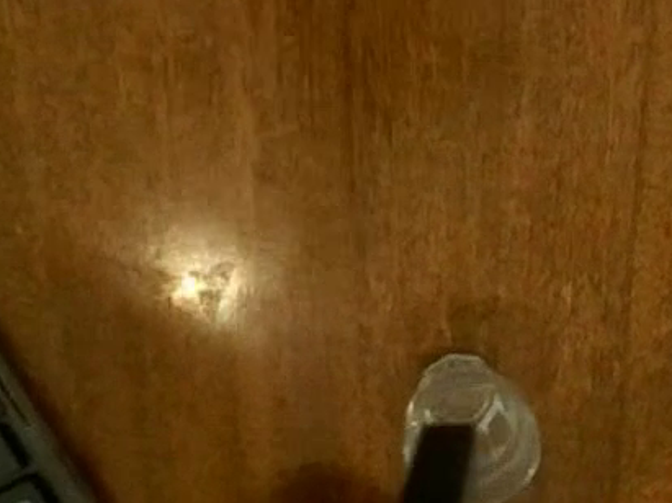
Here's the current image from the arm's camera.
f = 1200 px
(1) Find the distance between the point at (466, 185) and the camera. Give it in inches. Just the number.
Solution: 18.8
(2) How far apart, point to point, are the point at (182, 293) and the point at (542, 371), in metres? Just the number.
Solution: 0.148
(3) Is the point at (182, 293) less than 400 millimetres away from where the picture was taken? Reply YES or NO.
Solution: NO
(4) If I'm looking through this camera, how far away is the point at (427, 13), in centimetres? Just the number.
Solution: 46.3
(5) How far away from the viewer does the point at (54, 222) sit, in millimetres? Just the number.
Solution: 485
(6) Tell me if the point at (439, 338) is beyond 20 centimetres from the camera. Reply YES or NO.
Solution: YES
